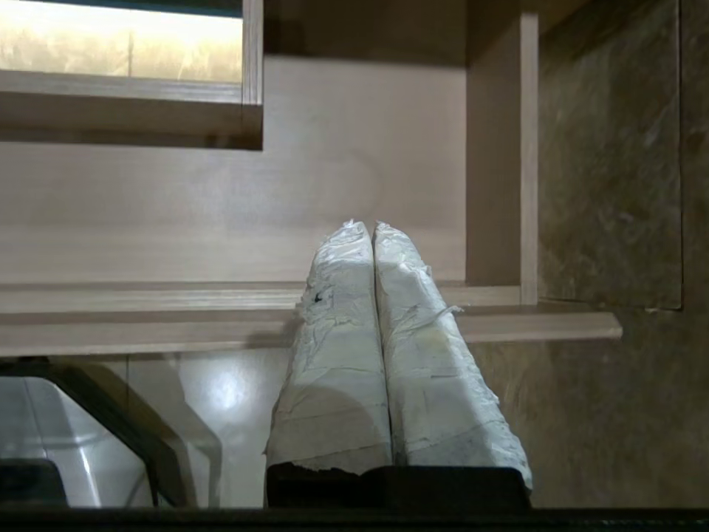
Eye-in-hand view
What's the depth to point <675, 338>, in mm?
455 mm
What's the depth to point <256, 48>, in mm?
424 mm
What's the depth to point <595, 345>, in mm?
555 mm
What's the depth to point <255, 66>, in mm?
425 mm
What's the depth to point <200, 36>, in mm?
560 mm
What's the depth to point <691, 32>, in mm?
435 mm
